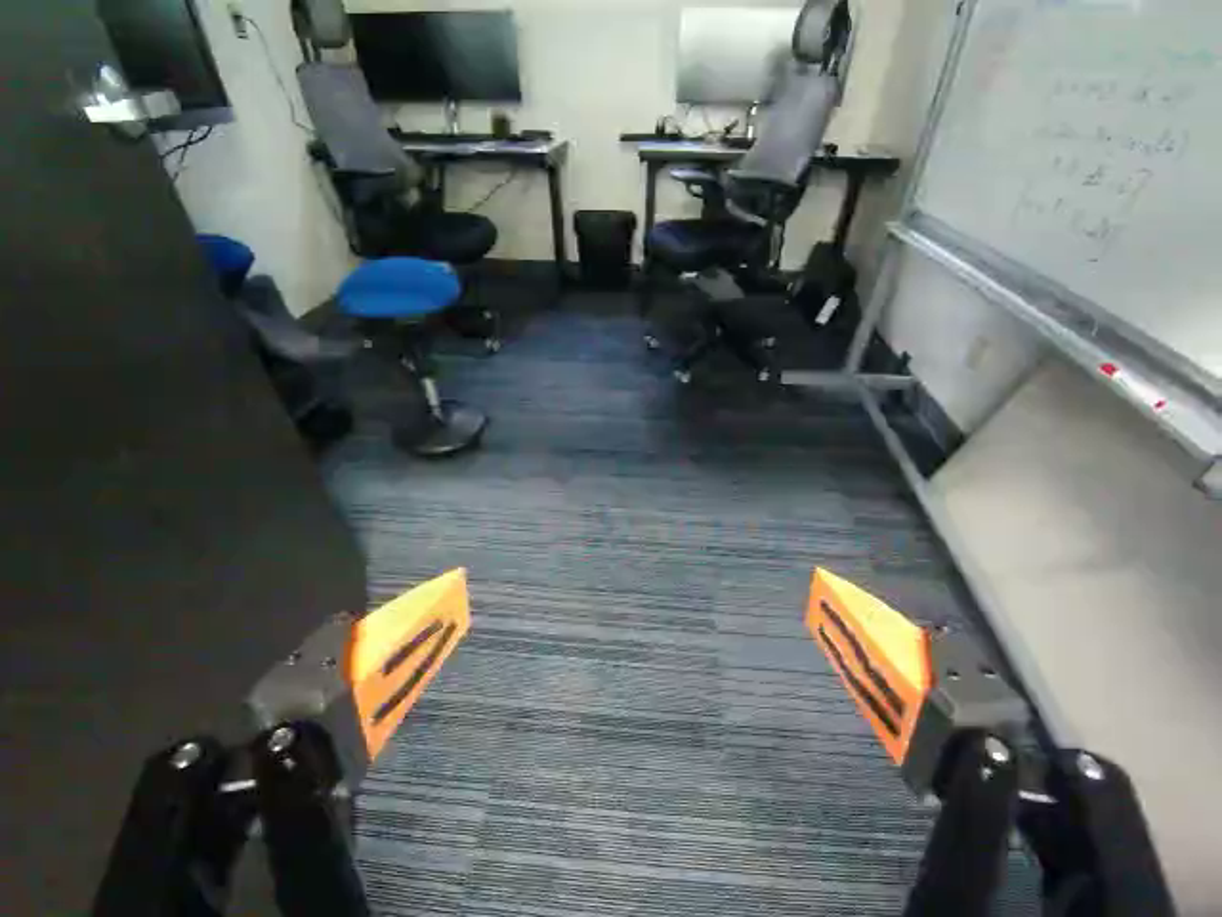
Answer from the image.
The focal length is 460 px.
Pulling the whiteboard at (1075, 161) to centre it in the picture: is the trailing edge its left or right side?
right
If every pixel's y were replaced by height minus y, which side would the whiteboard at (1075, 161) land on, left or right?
right
